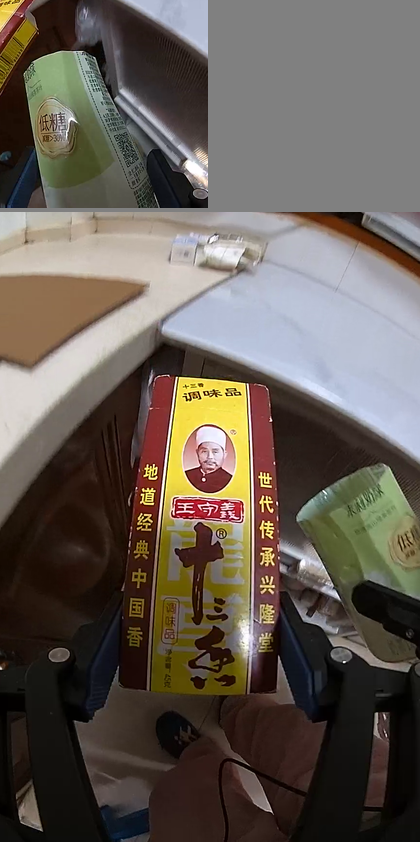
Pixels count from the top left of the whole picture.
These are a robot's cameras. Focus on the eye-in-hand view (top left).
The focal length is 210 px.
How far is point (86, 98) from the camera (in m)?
0.111
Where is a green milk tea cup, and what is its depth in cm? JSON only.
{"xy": [87, 150], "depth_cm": 9.7}
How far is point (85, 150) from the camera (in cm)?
9.7
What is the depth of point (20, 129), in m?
0.485
